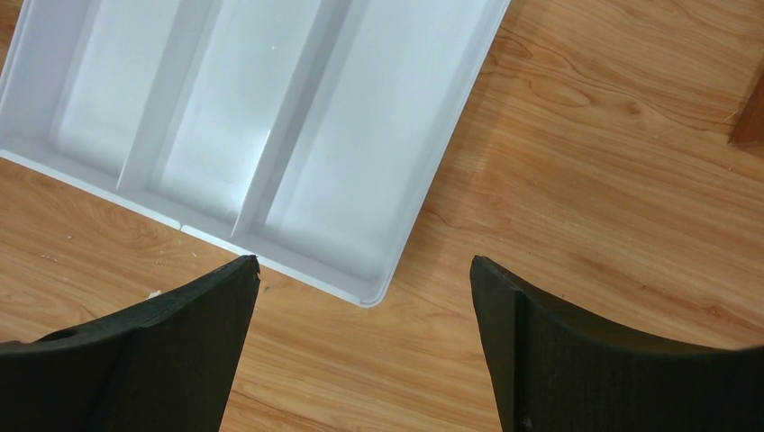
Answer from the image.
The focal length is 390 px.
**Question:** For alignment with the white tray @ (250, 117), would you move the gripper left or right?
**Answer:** Left

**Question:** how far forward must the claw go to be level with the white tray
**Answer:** Roughly 14.6 centimeters

